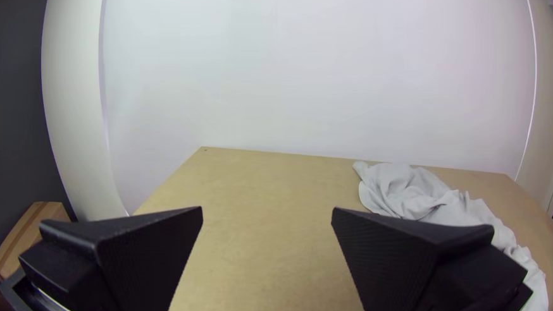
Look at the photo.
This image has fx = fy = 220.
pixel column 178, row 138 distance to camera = 591 mm
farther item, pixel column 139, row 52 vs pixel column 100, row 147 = pixel column 100, row 147
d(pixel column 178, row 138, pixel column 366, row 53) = 566 mm
